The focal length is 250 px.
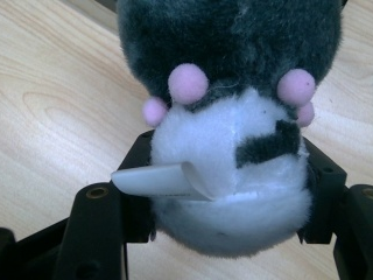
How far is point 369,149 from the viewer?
0.191m

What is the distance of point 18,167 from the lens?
0.201 metres

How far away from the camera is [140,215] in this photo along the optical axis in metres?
0.079

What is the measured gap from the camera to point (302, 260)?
0.626ft

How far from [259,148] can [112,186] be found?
4.5 cm

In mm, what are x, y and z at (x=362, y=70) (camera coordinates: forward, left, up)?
(193, -139, 55)

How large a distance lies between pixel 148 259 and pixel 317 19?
0.192 meters

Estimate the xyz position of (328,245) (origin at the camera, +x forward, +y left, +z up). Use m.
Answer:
(0.190, -0.110, -0.082)

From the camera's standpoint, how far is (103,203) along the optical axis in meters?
0.068

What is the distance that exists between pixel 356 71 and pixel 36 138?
0.256 metres

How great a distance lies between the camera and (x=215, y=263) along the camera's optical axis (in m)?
0.193

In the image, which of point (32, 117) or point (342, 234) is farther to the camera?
point (32, 117)

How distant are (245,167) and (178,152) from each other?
0.055 feet

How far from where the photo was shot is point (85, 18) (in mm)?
203

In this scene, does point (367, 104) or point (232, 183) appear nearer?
point (232, 183)

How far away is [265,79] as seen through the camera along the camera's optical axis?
0.059 metres

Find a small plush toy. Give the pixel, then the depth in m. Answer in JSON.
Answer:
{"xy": [231, 57], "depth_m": 0.057}
